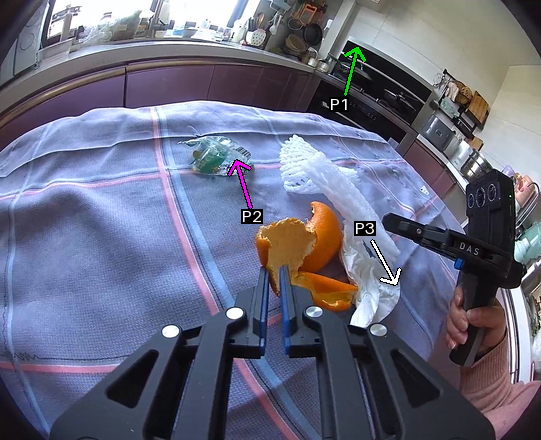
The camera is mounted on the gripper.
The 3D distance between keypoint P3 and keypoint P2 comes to 7 inches.
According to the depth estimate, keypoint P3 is 6 inches from the camera.
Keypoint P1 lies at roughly 51 inches from the camera.
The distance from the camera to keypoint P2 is 8 inches.
